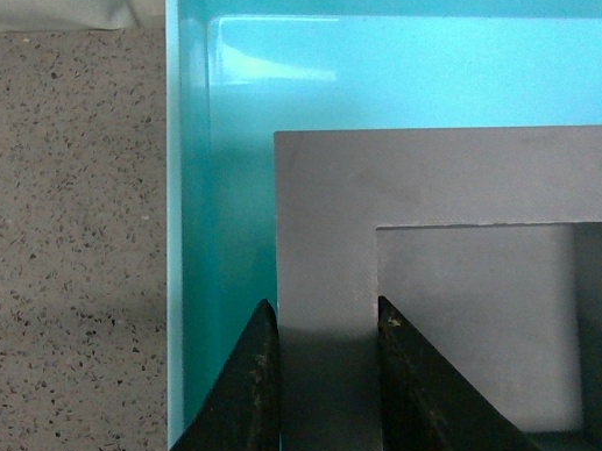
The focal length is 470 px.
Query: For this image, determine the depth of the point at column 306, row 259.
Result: approximately 9.2 centimeters
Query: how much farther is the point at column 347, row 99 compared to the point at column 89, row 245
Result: approximately 3.9 centimeters
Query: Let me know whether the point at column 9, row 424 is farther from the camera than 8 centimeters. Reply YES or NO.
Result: YES
